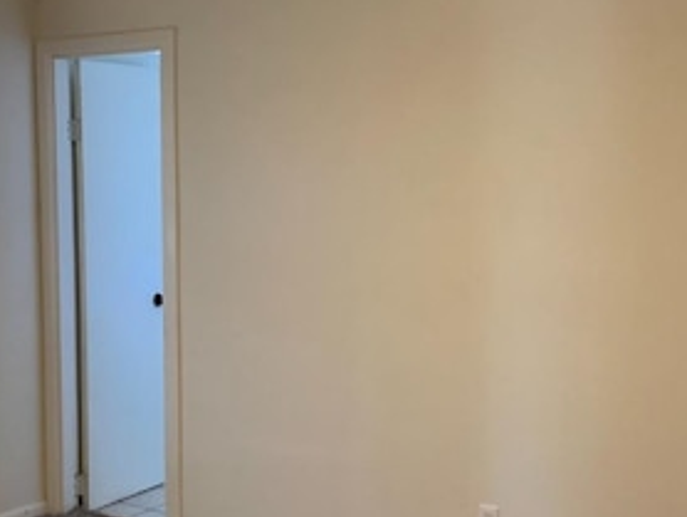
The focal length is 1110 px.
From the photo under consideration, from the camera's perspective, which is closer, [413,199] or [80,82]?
[413,199]

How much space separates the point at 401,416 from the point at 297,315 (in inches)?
20.9

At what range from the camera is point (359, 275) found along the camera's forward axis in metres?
3.92

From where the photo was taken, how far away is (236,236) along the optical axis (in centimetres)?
416

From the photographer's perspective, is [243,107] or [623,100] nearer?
[623,100]

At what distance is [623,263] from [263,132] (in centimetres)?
136

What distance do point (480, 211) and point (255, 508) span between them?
144cm

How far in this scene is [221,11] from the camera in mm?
4104

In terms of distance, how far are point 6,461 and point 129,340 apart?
2.63ft

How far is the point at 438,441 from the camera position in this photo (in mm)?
3819

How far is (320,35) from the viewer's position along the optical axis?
12.9 ft

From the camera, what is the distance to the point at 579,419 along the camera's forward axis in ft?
11.8

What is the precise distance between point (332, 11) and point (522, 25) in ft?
2.22

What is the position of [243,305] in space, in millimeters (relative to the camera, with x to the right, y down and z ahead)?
(-378, 177, 4166)

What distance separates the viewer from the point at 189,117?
4210mm

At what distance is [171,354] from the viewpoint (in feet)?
14.2

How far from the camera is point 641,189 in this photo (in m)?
3.45

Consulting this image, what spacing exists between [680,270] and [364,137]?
3.67 feet

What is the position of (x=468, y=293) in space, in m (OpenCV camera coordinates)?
(0.40, 0.12, 3.73)

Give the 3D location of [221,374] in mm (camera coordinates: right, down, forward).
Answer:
(-471, 447, 4242)

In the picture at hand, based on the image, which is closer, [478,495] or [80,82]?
[478,495]
